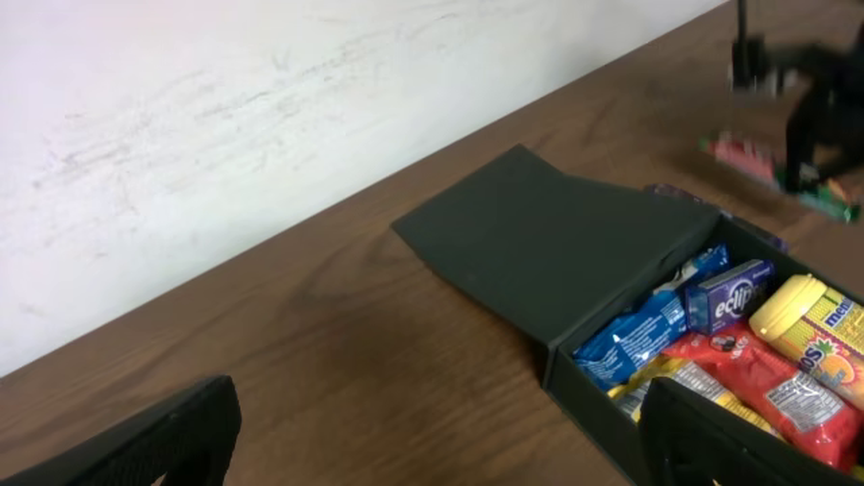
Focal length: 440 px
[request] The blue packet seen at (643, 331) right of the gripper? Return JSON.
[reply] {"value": true}
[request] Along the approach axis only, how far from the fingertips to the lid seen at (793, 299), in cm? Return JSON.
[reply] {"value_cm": 19}
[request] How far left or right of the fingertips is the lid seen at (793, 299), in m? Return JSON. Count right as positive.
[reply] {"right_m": 0.26}
